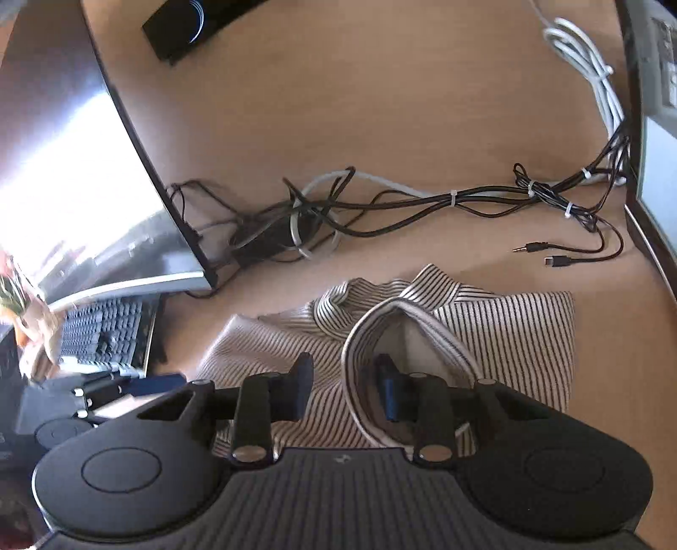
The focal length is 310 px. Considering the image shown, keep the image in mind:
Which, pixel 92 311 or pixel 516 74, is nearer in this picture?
pixel 516 74

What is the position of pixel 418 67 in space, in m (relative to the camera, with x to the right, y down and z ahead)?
(0.071, -0.211, 0.254)

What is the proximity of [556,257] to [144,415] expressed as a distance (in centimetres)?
28.8

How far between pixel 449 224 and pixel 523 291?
4.19 inches

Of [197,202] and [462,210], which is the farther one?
[197,202]

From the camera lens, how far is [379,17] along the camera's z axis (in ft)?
0.73

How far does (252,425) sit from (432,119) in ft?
1.05

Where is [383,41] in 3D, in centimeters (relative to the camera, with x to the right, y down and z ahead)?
(3.8, -23.2, 24.1)

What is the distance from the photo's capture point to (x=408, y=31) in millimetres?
228

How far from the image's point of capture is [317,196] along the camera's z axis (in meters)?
0.36

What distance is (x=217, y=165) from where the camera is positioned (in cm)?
36.0

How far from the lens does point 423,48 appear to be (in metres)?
0.24

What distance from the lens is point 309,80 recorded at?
280mm

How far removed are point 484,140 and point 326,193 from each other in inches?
7.33

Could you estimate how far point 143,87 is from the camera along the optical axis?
27.8 centimetres

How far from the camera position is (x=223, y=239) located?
382 mm

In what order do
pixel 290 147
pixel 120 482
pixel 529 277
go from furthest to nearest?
pixel 290 147 → pixel 529 277 → pixel 120 482

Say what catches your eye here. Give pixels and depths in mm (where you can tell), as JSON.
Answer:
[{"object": "keyboard", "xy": [105, 334]}, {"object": "garment", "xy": [423, 321], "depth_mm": 142}, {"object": "coiled white cord", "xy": [588, 63]}]
